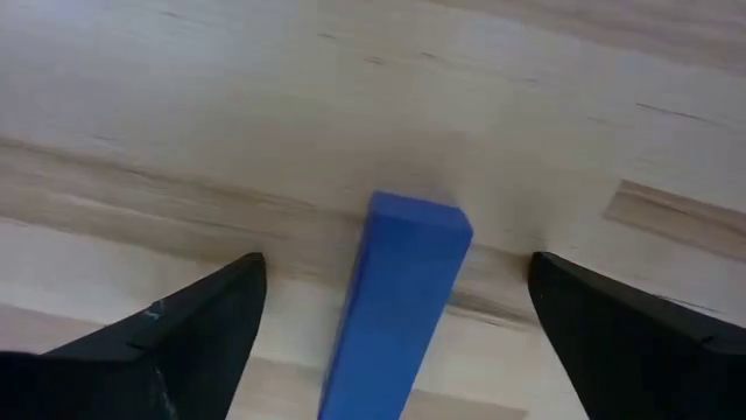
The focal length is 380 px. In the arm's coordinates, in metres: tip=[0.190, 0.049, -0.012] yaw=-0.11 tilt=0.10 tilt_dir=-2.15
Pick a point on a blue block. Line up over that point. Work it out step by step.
Blue block: at (400, 306)
Going straight down, the gripper lands at: (407, 271)
Gap right in the image: about -0.002 m
Gap up in the image: about -0.001 m
Image right, in the arm's axes = (cos(yaw), sin(yaw)) = (cos(-0.11), sin(-0.11)) = (0.994, -0.110)
Image up, in the arm's axes = (-sin(yaw), cos(yaw)) = (0.110, 0.994)
Move = gap right * image right + gap up * image up = -0.002 * (0.994, -0.110) + (-0.001) * (0.110, 0.994) = (-0.002, -0.001) m
Goal = tip + move = (0.190, 0.049) + (-0.002, -0.001) = (0.188, 0.048) m
Distance to move = sqrt((-0.002)^2 + (-0.001)^2) = 0.002 m
Lined up to begin with (within 0.02 m)? 0.002 < 0.02, so yes
